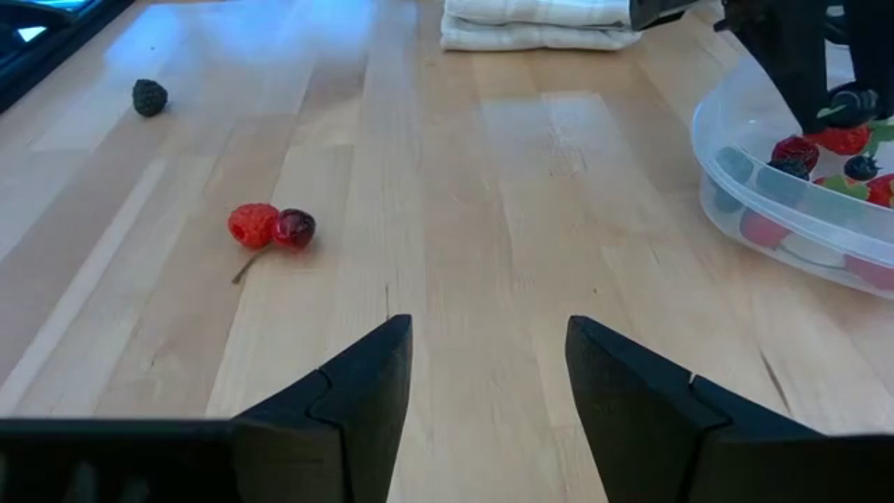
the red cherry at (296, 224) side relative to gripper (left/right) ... Left.
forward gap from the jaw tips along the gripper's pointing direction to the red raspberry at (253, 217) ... 13 cm.
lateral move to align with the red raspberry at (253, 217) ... 12 cm to the left.
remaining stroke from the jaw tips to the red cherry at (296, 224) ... 13 cm.
